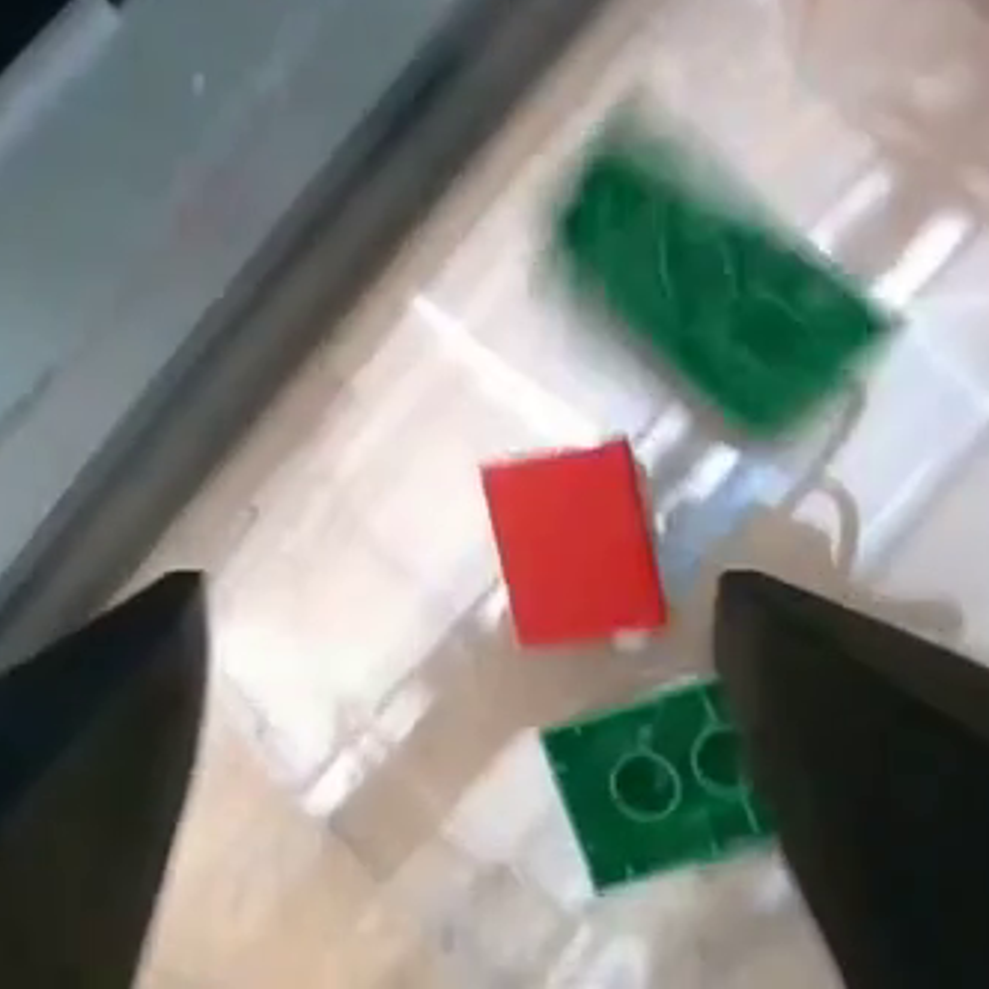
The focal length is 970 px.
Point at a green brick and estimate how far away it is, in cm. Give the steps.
Position in the image: (647, 761)
Endpoints: (631, 708), (684, 866)
Apparent size = √((684 − 631)² + (866 − 708)²) = 167 px
Actual size ≈ 2.9 cm
Distance = focal length × actual size / apparent size = 970 × 2.9 / 167 = 16.8 cm
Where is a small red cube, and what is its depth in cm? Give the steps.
Position in the image: (567, 513)
Endpoints: (556, 455), (593, 639)
Apparent size = √((593 − 556)² + (639 − 455)²) = 188 px
Actual size ≈ 3.7 cm
Distance = focal length × actual size / apparent size = 970 × 3.7 / 188 = 19.1 cm
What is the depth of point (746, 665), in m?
0.099
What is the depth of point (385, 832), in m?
0.222
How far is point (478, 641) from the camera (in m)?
0.220
